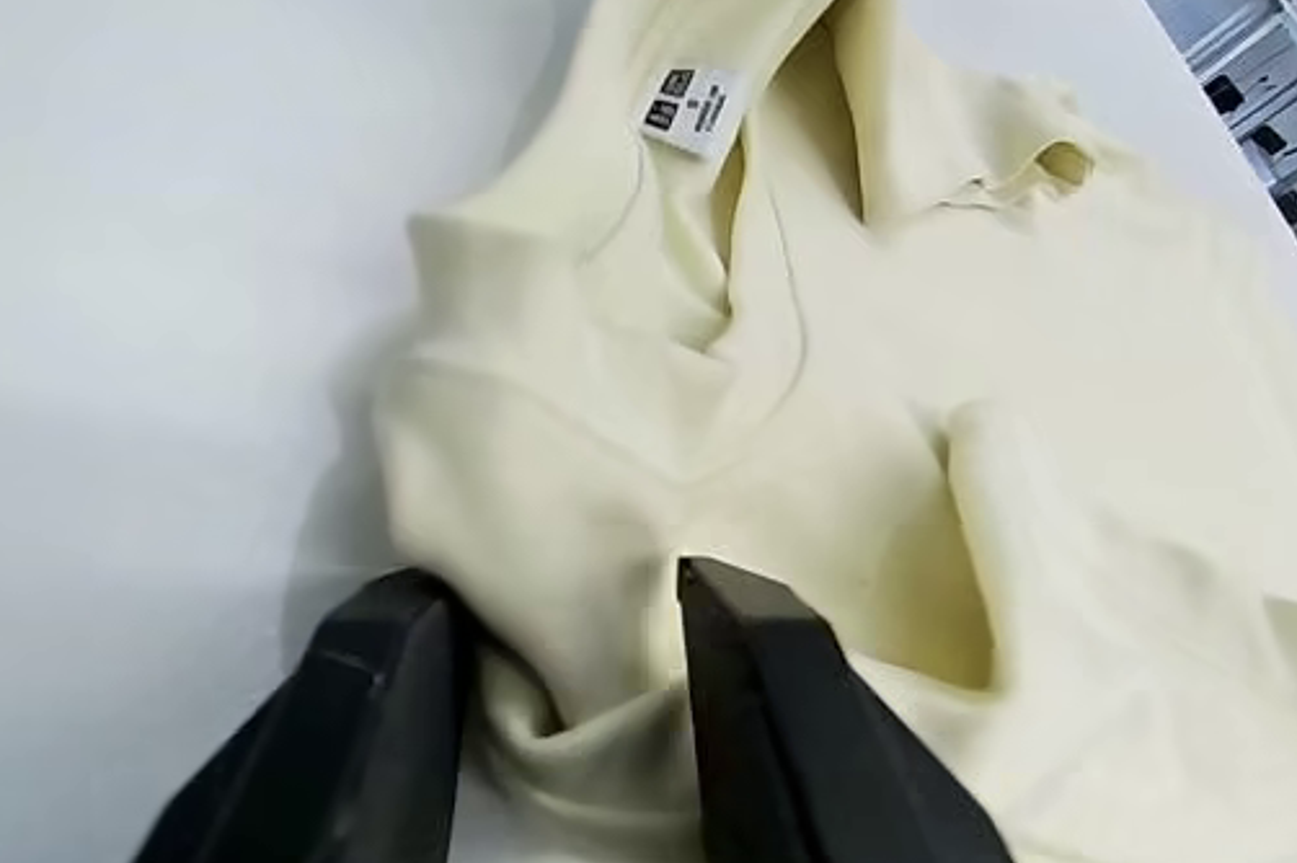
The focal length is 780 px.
Give me the width of the small white sewn-in label, please. Answer in meters.
0.018 m
